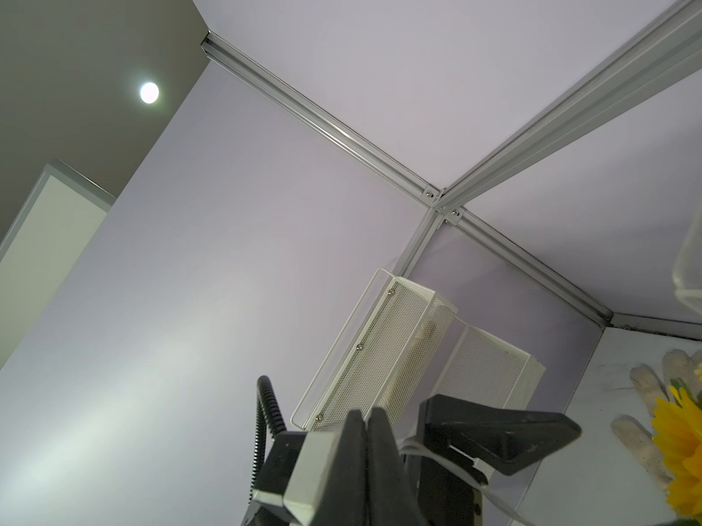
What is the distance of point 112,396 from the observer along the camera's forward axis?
22.69 inches

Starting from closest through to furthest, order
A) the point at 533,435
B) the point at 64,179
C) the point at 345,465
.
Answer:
the point at 345,465 < the point at 533,435 < the point at 64,179

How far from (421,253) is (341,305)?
18.7cm

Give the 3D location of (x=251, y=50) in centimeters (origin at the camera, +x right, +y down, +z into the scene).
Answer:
(-18.1, -36.5, 54.2)

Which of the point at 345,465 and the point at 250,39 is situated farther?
the point at 250,39

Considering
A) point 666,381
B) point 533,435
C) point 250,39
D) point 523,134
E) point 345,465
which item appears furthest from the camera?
point 250,39

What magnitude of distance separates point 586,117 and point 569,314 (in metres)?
0.491

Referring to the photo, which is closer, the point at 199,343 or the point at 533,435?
the point at 533,435

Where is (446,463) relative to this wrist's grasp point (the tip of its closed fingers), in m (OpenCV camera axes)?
(0.055, 0.067, 0.087)

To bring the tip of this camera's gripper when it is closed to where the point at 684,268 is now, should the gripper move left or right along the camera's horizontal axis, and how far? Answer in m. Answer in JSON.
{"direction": "right", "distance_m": 0.107}

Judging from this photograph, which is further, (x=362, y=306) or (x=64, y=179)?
(x=64, y=179)

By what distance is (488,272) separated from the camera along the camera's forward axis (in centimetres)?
59.6

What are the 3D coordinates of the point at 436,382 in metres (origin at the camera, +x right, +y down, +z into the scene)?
(0.167, 0.215, 0.567)

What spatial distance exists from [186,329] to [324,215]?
0.334 meters

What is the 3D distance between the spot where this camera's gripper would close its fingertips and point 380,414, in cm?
0.9

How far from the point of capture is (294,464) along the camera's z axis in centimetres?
14.3

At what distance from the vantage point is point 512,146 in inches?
12.68

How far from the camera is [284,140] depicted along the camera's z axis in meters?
0.596

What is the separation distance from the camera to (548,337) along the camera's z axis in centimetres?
59.2

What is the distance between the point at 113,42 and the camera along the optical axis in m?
1.335

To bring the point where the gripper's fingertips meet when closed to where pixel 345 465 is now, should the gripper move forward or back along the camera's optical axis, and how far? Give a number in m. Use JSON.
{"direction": "back", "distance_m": 0.025}

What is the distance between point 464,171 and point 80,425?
805 millimetres

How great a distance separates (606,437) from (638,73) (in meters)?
0.511

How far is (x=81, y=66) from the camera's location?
4.303 ft

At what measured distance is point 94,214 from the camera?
0.719 meters

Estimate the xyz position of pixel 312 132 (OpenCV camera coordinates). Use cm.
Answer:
(-7.7, -24.7, 59.7)

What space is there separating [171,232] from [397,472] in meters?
0.640
